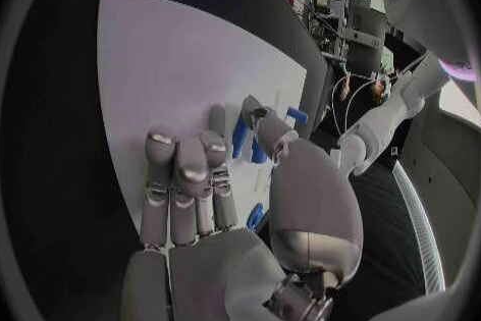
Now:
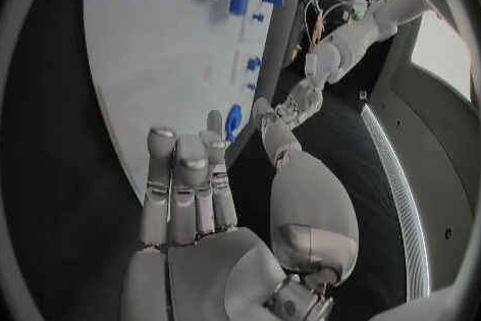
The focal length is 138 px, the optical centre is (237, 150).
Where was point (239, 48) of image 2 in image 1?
[262, 166]
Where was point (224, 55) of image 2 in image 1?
[247, 179]
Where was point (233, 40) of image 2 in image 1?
[256, 163]
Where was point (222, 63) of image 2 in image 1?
[245, 185]
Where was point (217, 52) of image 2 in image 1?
[240, 181]
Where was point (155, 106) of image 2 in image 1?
hidden
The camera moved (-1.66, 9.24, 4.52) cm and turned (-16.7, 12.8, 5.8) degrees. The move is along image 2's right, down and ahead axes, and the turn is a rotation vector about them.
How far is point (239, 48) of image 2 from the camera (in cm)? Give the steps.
Match in image 1: (262, 166)
Lens distortion: too large to triangulate
Estimated depth ≈ 23.3 cm
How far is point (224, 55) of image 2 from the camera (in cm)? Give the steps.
Match in image 1: (247, 179)
Lens distortion: too large to triangulate
Estimated depth ≈ 20.2 cm
